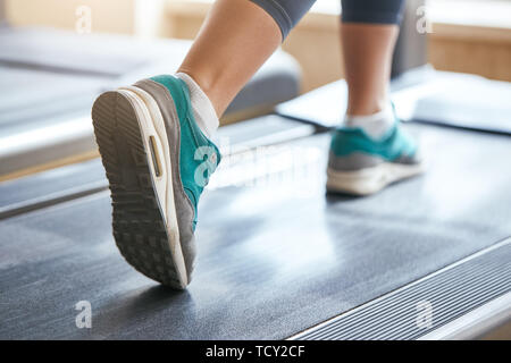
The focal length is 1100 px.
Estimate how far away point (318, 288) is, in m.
1.45
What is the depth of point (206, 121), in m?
1.37
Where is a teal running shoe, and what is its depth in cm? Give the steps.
Position in the image: (153, 174)
Endpoints: (144, 81), (167, 285)
Size in pixels = √((167 − 144)² + (285 − 81)²) = 205 px
Actual size ≈ 25.0 cm
Distance from the camera = focal length × actual size / size in pixels = 1100 × 25.0 / 205 = 134.1 cm
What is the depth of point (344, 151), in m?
1.83
